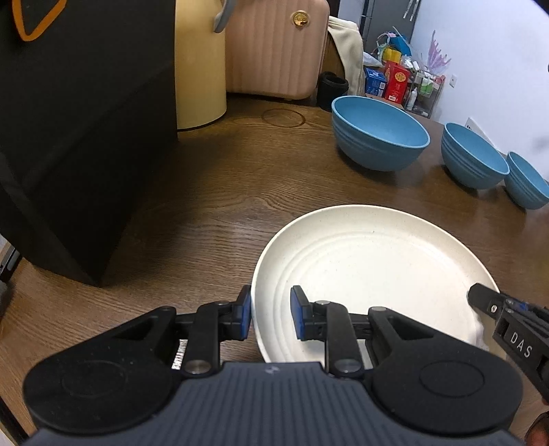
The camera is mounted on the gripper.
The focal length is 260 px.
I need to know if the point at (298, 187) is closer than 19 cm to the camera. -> no
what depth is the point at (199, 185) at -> 30.3 cm
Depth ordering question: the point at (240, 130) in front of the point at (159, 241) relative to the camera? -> no
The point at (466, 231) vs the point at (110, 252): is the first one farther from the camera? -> yes
